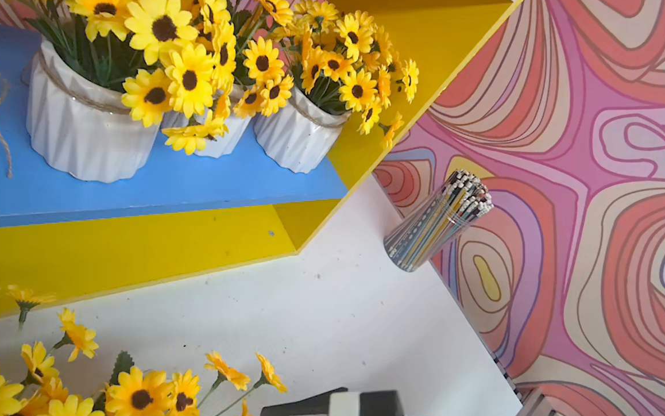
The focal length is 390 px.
### What's the difference between how far point (542, 31) is and how far point (163, 236) is from the camera? (in inches) Return JSON.
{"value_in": 11.4}

### Nearer to camera: point (579, 318), or point (158, 296)? Return JSON.
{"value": "point (158, 296)"}

